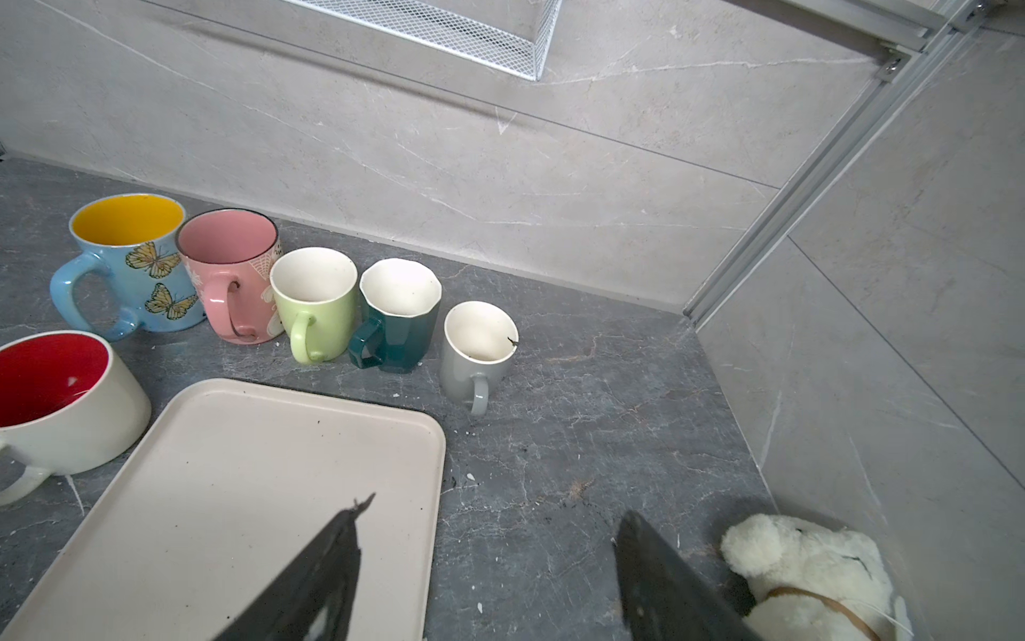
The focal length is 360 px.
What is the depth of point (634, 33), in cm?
43.3
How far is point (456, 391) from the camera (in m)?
0.404
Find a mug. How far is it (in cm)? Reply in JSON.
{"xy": [123, 228], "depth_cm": 36.0}
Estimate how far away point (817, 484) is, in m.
0.456
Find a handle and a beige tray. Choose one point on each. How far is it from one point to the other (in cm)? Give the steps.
Handle: at (368, 337), depth: about 34.8 cm
Beige tray: at (251, 459), depth: about 34.1 cm
Gap in the image plane: about 15.3 cm
Depth gap = 34.8 - 34.1 = 0.7 cm
Straight-line distance = sqrt(gap in the image plane^2 + depth gap^2) = sqrt(15.3^2 + 0.7^2) = 15.3 cm
